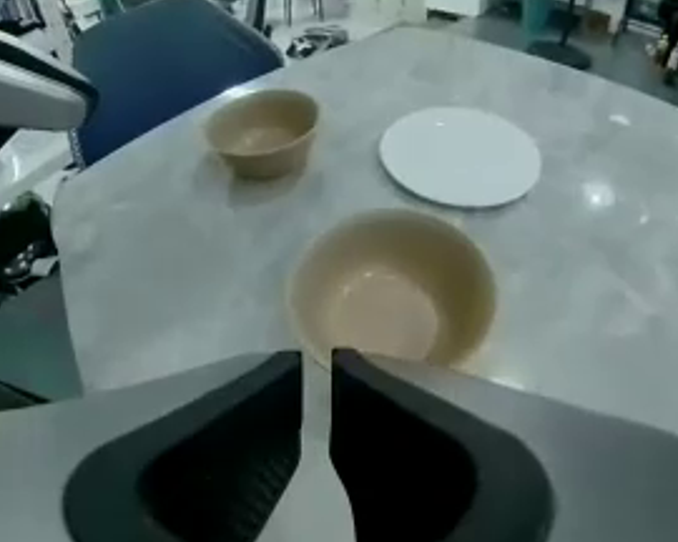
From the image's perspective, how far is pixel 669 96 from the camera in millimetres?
1650

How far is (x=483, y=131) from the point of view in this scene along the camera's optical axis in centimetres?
36.1

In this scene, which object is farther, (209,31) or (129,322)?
(209,31)

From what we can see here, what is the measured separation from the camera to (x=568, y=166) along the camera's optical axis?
0.333 m

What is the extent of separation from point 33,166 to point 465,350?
1.333 m

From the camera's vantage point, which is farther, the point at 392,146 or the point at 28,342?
the point at 28,342

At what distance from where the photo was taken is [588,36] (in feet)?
7.060

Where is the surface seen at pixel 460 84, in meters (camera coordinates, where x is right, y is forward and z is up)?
(0.162, 0.437, 0.234)

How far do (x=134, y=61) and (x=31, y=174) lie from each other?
0.715m

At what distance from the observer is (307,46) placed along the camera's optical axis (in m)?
2.680

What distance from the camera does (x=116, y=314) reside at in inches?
10.72

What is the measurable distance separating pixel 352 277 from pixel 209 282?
0.365 ft

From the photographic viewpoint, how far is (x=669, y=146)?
338mm

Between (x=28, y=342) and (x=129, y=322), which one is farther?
(x=28, y=342)

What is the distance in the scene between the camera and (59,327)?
1.092 meters

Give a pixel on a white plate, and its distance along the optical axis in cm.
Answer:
(463, 156), 34.2 cm

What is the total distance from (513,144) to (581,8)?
3.116 metres

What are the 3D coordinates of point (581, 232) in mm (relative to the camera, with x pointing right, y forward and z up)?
(200, 288, 23)
